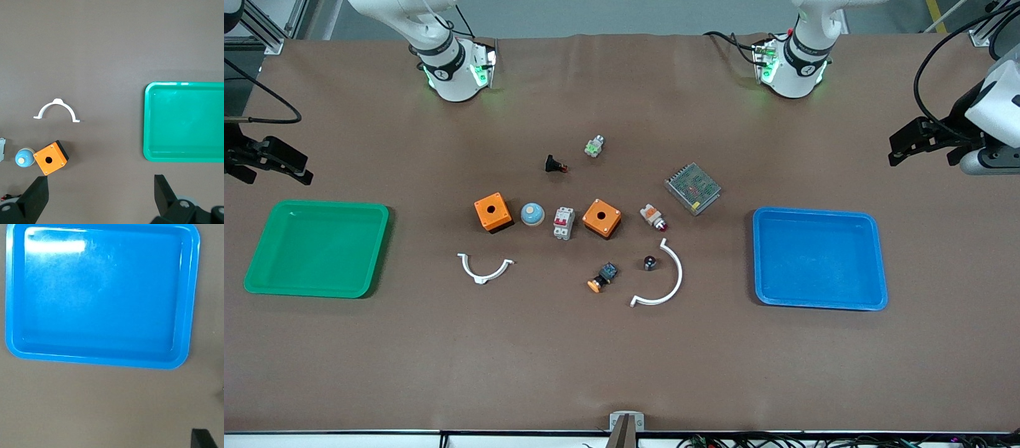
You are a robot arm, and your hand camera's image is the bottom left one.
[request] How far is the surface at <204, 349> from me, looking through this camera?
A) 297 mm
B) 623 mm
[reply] B
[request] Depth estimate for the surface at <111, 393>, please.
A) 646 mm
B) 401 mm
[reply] A
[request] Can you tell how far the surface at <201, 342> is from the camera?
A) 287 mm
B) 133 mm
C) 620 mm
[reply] C
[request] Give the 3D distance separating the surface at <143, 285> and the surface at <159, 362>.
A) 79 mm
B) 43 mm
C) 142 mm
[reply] C
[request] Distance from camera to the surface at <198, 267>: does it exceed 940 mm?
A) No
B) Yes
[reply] A
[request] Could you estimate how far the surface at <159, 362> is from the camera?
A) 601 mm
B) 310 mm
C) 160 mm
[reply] A
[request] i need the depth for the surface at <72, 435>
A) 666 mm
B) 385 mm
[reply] A
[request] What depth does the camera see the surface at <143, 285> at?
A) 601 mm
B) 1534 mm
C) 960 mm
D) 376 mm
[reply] A
